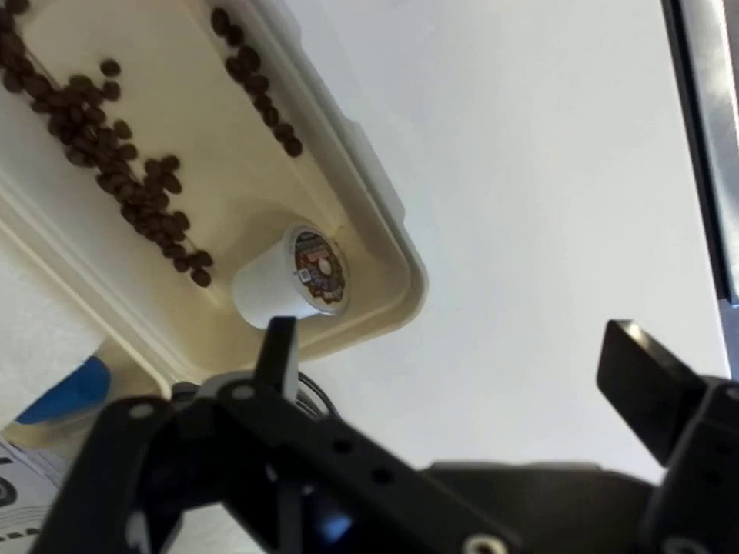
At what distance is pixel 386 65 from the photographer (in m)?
0.259

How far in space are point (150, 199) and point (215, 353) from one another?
0.309ft

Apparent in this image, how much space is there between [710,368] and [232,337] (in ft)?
0.945

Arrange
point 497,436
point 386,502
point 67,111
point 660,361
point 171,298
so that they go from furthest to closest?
point 497,436
point 171,298
point 67,111
point 660,361
point 386,502

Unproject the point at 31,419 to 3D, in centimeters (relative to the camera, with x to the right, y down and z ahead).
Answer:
(-21.9, 9.3, 35.5)

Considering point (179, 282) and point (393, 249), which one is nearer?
point (393, 249)

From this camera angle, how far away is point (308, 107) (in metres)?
0.239

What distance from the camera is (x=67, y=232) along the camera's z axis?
0.880ft

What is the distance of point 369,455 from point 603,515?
0.036 metres

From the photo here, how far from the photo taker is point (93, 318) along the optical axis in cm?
29.0

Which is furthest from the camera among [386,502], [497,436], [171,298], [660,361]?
[497,436]

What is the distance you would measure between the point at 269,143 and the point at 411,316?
110 mm

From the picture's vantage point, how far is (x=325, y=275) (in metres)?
0.286

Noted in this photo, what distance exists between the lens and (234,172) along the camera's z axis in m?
0.286

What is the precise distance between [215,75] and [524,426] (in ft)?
0.960

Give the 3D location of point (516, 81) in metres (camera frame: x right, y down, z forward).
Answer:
(0.067, -0.089, 0.261)

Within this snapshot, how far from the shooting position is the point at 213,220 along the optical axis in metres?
0.302

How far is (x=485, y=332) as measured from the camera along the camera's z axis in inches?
13.49

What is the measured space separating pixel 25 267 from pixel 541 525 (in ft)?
0.902

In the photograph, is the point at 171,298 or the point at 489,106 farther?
the point at 171,298

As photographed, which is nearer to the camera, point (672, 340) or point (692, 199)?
point (692, 199)

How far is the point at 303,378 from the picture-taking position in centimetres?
36.6

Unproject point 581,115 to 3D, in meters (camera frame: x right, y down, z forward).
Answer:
(0.099, -0.075, 0.269)
